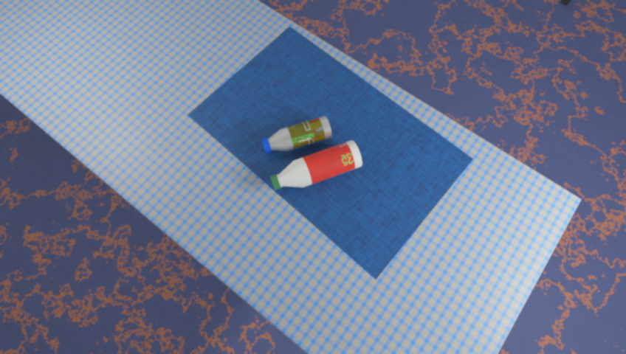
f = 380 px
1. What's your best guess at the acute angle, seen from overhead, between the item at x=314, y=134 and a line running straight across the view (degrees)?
About 19°.
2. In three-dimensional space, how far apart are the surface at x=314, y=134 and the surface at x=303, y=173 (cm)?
About 10 centimeters.
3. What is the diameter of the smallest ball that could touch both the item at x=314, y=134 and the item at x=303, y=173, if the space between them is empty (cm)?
About 3 centimeters.
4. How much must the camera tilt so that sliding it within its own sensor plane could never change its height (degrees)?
About 21°.
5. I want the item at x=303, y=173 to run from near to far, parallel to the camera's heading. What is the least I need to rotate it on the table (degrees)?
About 69°.
